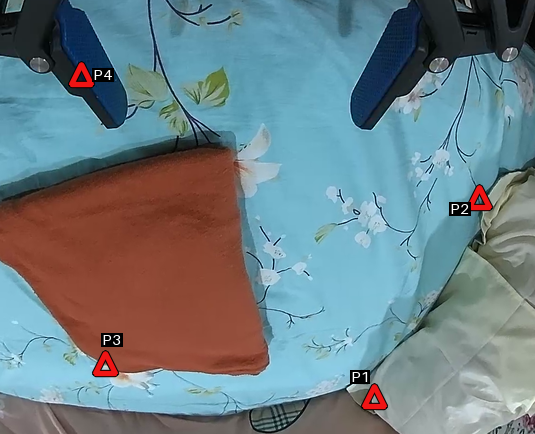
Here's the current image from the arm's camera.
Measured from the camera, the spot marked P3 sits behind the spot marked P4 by 0.247 m.
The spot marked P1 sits 0.531 m from the camera.
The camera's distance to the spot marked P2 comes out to 0.304 m.
